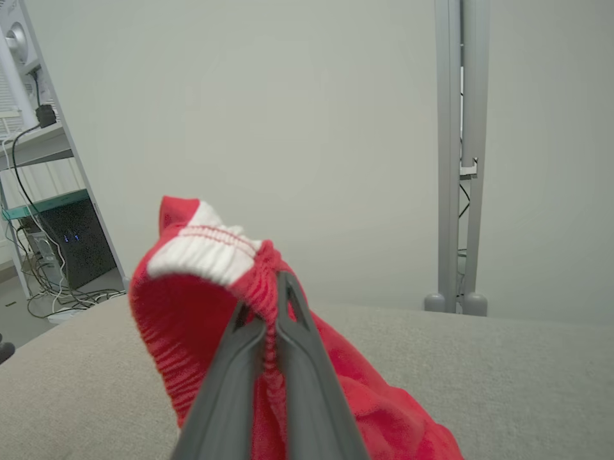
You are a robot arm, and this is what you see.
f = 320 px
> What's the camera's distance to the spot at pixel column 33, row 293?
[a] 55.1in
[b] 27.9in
a
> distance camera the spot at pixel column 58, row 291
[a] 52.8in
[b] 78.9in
a
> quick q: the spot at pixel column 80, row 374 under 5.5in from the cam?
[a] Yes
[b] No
b
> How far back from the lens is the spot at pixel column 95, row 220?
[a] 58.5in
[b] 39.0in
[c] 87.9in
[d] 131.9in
a
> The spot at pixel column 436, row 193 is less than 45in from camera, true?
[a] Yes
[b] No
a
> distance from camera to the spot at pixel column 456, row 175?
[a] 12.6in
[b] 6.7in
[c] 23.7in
c
